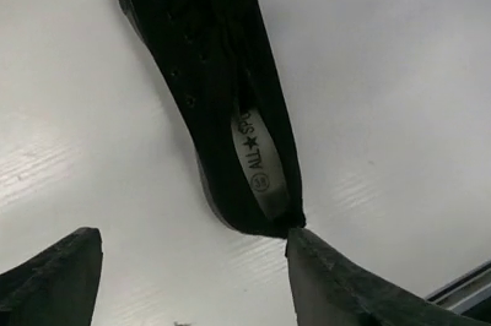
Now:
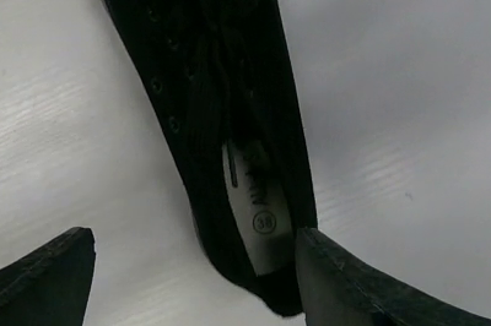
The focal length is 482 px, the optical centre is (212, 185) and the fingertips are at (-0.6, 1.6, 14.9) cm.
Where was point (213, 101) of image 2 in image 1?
[222, 82]
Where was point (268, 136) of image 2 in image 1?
[265, 108]
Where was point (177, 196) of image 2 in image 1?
[192, 165]
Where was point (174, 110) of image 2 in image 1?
[191, 90]
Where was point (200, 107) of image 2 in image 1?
[213, 86]
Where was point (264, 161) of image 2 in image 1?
[258, 132]
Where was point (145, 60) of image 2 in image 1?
[166, 53]
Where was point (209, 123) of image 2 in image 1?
[220, 98]
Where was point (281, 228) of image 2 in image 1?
[274, 186]
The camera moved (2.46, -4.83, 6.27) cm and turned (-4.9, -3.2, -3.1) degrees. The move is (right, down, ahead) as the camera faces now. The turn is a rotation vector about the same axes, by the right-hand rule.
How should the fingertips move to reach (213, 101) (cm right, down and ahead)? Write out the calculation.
Same point in image 1: (222, 82)
Lens distortion: small
With the camera's turn undone = (222, 82) rotated by (4.9, 3.2, 3.1) degrees = (256, 39)
Parallax in y = 39 - 101 = -62 px
Pixels from centre = 39 - 185 = -146 px
Depth = (focal length · move down - pixels from centre · move ahead) / parallax = (482 · (-4.83) - (-146) · 6.27) / (-62) = (-2328.06 - (-915.42)) / (-62) = -1412.64 / (-62) = 22.8 cm
Right of the camera = (x - centre x) · depth / focal length = (213 - 212) · 22.8 / 482 = 0.0 cm
Down from the camera = (y - centre y) · depth / focal length = (101 - 185) · 22.8 / 482 = -4.0 cm
From the fingertips = (right, down, depth) - fingertips = (0.0, -4.0, 22.8) - (-0.6, 1.6, 14.9) = (0.6, -5.6, 7.9) cm
Would closing now pinch that exact spot? no
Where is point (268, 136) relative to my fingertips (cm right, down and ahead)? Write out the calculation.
Same point in image 1: (265, 108)
Lens distortion: small
With the camera's turn undone = (265, 108) rotated by (4.9, 3.2, 3.1) degrees = (299, 68)
Parallax in y = 68 - 136 = -68 px
Pixels from centre = 68 - 185 = -117 px
Depth = (focal length · move down - pixels from centre · move ahead) / parallax = (482 · (-4.83) - (-117) · 6.27) / (-68) = (-2328.06 - (-733.59)) / (-68) = -1594.47 / (-68) = 23.4 cm
Right of the camera = (x - centre x) · depth / focal length = (268 - 212) · 23.4 / 482 = 2.7 cm
Down from the camera = (y - centre y) · depth / focal length = (136 - 185) · 23.4 / 482 = -2.4 cm
From the fingertips = (right, down, depth) - fingertips = (2.7, -2.4, 23.4) - (-0.6, 1.6, 14.9) = (3.3, -4.0, 8.5) cm
Would closing now pinch that exact spot? no
